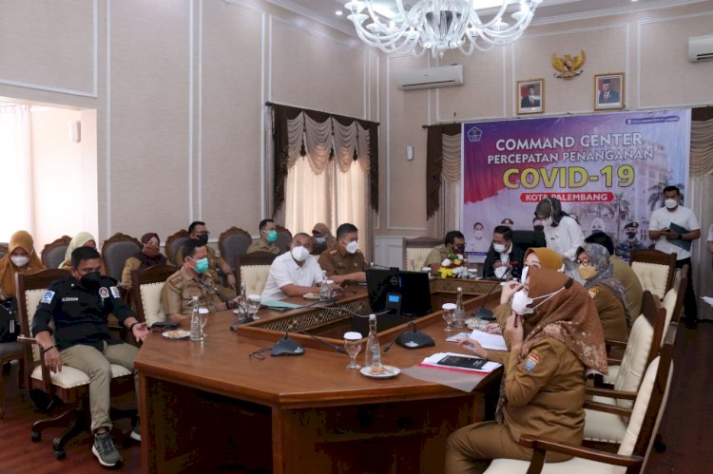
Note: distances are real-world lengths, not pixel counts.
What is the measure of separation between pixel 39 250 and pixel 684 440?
6.10 m

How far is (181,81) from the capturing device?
6.24m

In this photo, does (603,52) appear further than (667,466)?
Yes

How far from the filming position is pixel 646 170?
24.3ft

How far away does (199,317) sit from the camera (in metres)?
2.97

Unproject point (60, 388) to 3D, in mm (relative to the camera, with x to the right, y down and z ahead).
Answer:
(-1581, 812, 3289)

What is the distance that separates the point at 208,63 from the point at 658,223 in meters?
5.33

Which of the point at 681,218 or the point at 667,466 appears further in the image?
the point at 681,218

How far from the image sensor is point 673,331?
2107mm

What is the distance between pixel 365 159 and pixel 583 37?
3.25 m

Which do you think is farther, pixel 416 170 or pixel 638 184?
pixel 416 170

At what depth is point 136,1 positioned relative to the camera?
18.9 feet

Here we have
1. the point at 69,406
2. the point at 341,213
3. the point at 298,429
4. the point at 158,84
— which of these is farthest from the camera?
the point at 341,213

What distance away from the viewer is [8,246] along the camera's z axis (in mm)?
5266

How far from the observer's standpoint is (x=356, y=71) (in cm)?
883

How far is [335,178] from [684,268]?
5.28m

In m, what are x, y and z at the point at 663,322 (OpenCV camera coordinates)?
(1.18, 0.33, 2.37)

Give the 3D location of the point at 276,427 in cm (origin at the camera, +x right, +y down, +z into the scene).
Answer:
(-29, 68, 220)

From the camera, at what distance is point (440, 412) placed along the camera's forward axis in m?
2.59

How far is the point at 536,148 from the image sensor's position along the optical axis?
26.3 feet

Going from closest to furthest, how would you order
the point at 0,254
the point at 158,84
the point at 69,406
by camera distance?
the point at 69,406, the point at 0,254, the point at 158,84

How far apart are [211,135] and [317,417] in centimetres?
478

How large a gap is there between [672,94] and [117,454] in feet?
23.2
